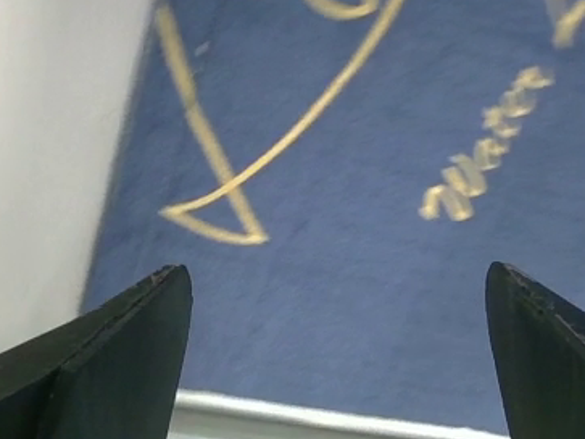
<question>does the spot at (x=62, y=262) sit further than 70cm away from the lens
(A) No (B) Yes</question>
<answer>(A) No</answer>
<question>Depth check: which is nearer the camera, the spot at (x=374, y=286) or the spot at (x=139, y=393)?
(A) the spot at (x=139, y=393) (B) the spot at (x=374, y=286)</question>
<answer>(A) the spot at (x=139, y=393)</answer>
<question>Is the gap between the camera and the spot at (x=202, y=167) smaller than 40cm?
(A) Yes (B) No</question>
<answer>(A) Yes</answer>
